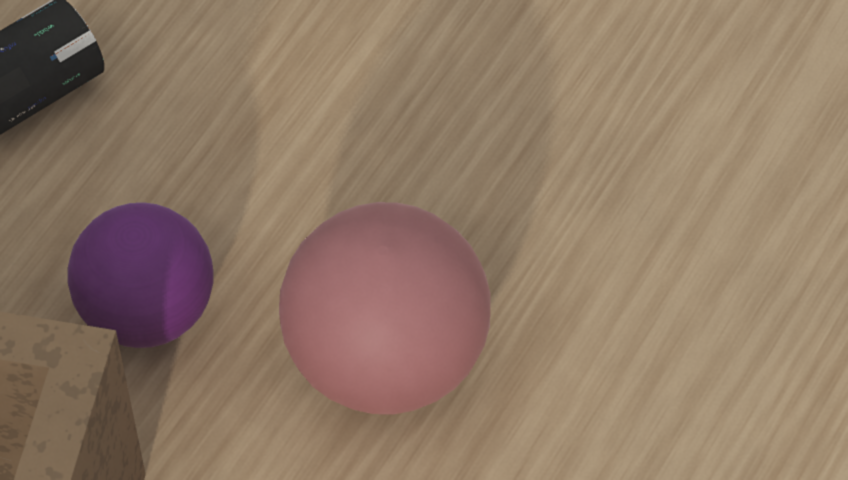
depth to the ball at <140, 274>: 0.68 m
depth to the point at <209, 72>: 0.76 m
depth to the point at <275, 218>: 0.73 m
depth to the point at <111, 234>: 0.68 m
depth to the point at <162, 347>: 0.71 m
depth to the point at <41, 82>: 0.73 m
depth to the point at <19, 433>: 0.65 m
